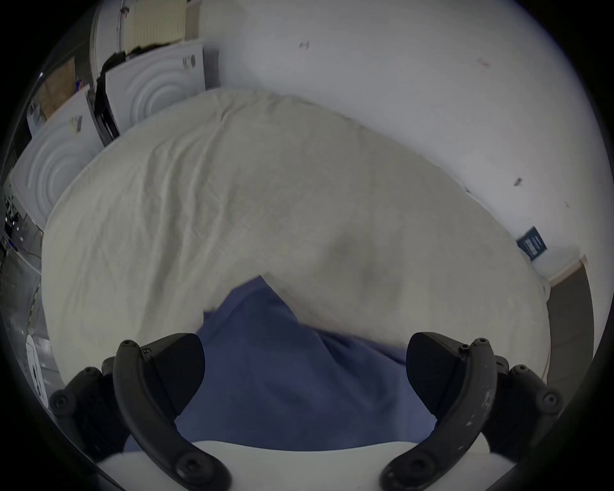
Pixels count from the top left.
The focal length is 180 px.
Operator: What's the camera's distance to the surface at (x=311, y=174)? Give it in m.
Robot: 0.32 metres
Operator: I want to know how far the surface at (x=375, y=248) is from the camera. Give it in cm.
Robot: 25 centimetres
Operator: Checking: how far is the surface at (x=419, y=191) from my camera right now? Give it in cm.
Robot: 36 centimetres
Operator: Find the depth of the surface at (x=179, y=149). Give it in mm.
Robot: 306 millimetres
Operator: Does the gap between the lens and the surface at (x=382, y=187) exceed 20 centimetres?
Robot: yes
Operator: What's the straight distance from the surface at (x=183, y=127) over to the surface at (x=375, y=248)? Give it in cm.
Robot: 58 centimetres
